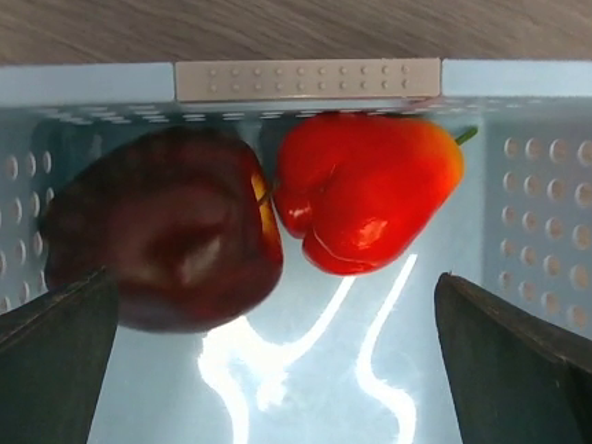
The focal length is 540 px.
In this photo, of the surface at [539, 79] and the surface at [109, 35], the more distant one is the surface at [109, 35].
In this photo, of the surface at [460, 84] and the surface at [528, 426], the more distant one is the surface at [460, 84].
The estimated depth of the surface at [29, 135] from the camera is 18.6 cm.
The surface at [257, 241] has a depth from the camera of 18.4 cm.
The surface at [184, 316] appears at a camera distance of 18.5 cm.
